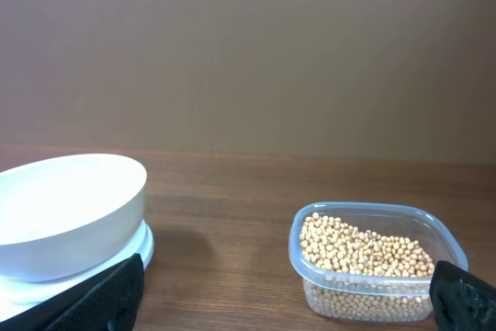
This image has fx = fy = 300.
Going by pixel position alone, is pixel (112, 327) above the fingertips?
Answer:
No
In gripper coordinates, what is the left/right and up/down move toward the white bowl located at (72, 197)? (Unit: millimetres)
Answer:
Left 268 mm / down 116 mm
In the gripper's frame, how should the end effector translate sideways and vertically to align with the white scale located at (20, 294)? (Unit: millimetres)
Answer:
Left 237 mm / down 142 mm
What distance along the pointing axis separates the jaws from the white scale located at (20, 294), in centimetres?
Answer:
Approx. 11.7 cm
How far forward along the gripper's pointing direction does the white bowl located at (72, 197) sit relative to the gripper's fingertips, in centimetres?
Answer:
Approx. 24.0 cm
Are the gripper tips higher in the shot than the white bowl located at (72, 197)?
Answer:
No
